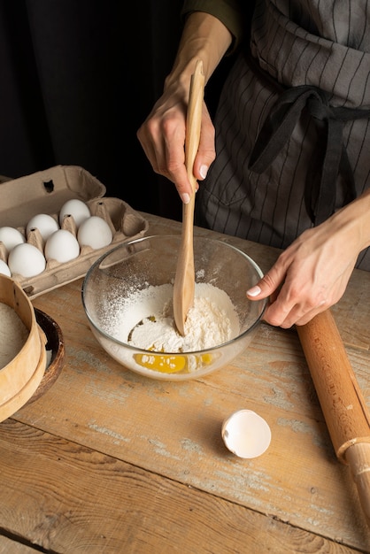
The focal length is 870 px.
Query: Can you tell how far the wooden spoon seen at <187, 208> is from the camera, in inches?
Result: 34.8 in
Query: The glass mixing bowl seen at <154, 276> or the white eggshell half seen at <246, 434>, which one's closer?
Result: the white eggshell half
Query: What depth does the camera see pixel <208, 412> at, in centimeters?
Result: 84.8 cm
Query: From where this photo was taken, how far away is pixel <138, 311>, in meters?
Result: 0.950 m
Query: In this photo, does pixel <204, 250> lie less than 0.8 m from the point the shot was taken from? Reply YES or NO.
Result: NO
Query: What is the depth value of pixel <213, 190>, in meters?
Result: 1.177 m
